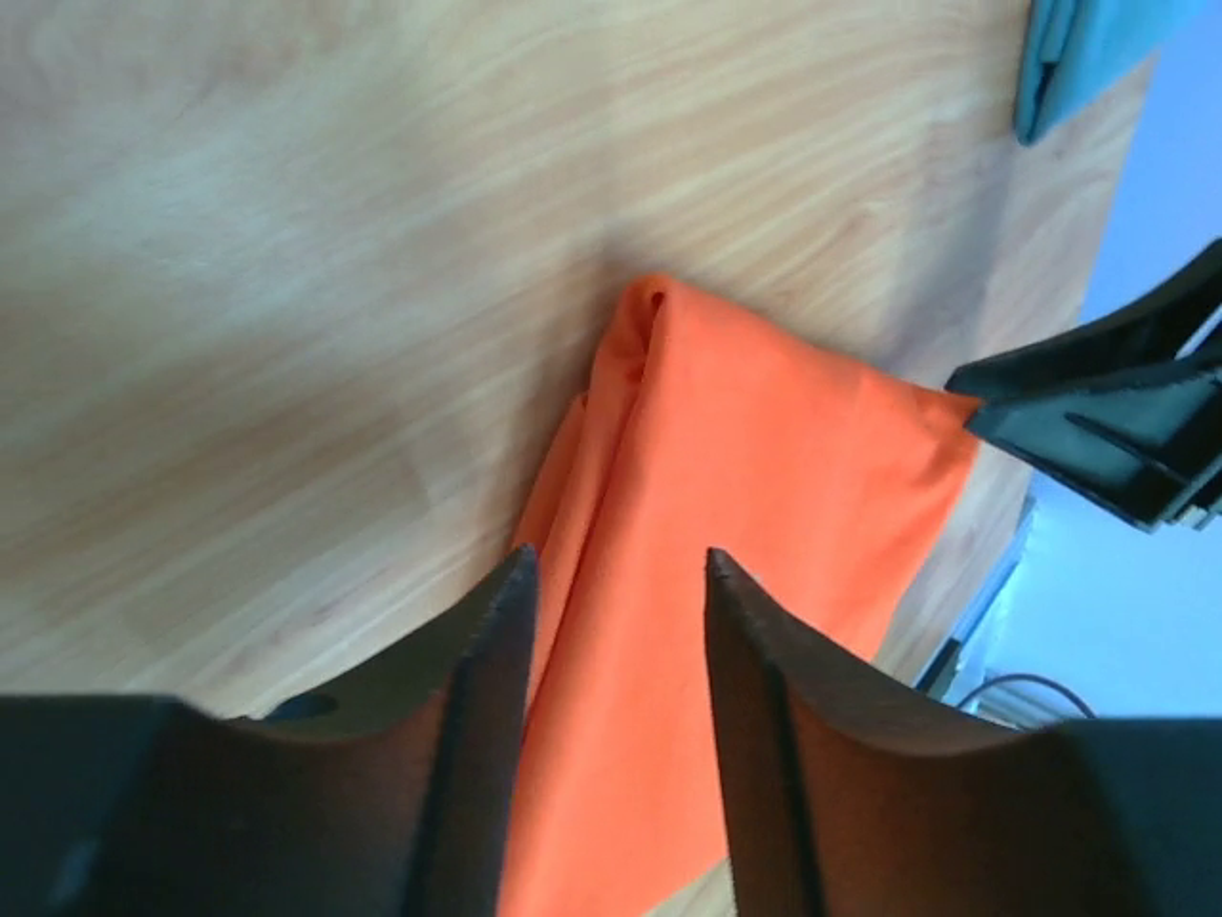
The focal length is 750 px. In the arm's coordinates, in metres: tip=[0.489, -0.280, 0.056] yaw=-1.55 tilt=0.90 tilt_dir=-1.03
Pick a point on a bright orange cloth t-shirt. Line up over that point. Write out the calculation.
Bright orange cloth t-shirt: pixel (718, 430)
Spot straight below the gripper: (498, 503)
Offset right in the picture ~ 0.062 m
Offset up in the picture ~ 0.003 m
Picture right, in the arm's axes = (cos(yaw), sin(yaw)) = (cos(-1.55), sin(-1.55)) = (0.021, -1.000)
Picture up, in the arm's axes = (-sin(yaw), cos(yaw)) = (1.000, 0.021)
Move = offset right * picture right + offset up * picture up = 0.062 * (0.021, -1.000) + 0.003 * (1.000, 0.021) = (0.004, -0.062) m
Goal = tip + move = (0.489, -0.280) + (0.004, -0.062) = (0.493, -0.342) m
Distance to move = sqrt(0.004**2 + (-0.062)**2) = 0.062 m
Lined up already (within 0.02 m)? 0.062 >= 0.02, so no
